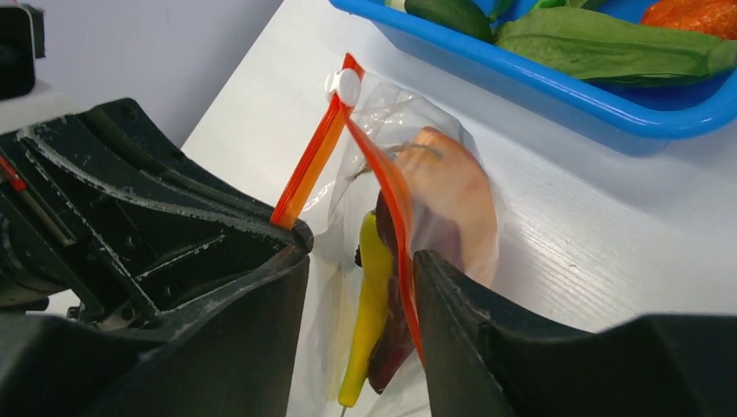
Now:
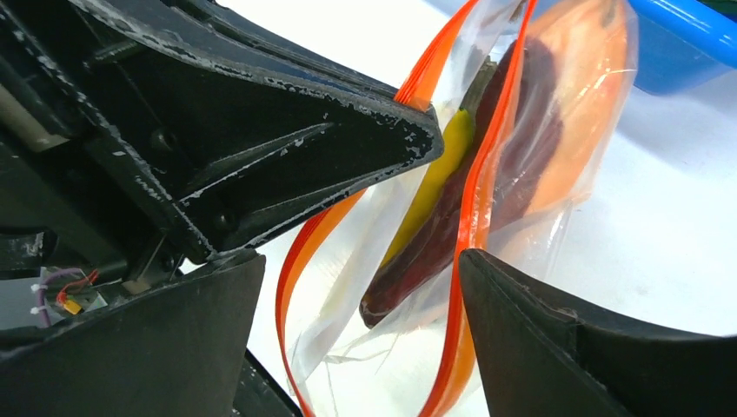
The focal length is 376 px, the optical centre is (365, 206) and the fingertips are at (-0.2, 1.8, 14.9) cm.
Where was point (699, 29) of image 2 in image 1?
[612, 112]
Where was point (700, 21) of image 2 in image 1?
[612, 107]
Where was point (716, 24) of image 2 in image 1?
[626, 109]
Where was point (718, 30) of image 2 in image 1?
[626, 113]
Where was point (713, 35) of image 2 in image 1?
[624, 116]
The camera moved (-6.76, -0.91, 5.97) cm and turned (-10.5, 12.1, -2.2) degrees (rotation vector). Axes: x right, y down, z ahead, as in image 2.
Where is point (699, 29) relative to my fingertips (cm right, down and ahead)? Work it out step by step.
Match in image 1: (612, 112)
Lens distortion: small
With the camera's turn undone = (612, 112) rotated by (10.5, -12.1, 2.2) degrees = (526, 57)
Shift in x = 526 - 699 = -173 px
Pixels from centre = 526 - 365 = 161 px
Depth = (focal length · move right - pixels from centre · move ahead) / shift = (376 · (-6.76) - 161 · 5.97) / (-173) = (-2541.76 - 961.17) / (-173) = -3502.93 / (-173) = 20.2 cm
Right of the camera ≈ 18.1 cm
Down from the camera ≈ -9.7 cm
Offset = (right, down, depth) - fingertips = (18.1, -9.7, 20.2) - (-0.2, 1.8, 14.9) = (18.3, -11.5, 5.3) cm
Between the fingers? no
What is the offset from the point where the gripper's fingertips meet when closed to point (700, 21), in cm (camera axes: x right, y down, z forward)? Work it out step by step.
Match in image 1: (612, 107)
Lens distortion: small
With the camera's turn undone = (612, 107) rotated by (10.5, -12.1, 2.2) degrees = (526, 52)
Shift in x = 526 - 700 = -174 px
Pixels from centre = 526 - 365 = 161 px
Depth = (focal length · move right - pixels from centre · move ahead) / shift = (376 · (-6.76) - 161 · 5.97) / (-174) = (-2541.76 - 961.17) / (-174) = -3502.93 / (-174) = 20.1 cm
Right of the camera ≈ 18.1 cm
Down from the camera ≈ -10.0 cm
Offset = (right, down, depth) - fingertips = (18.1, -10.0, 20.1) - (-0.2, 1.8, 14.9) = (18.3, -11.8, 5.2) cm
Between the fingers? no
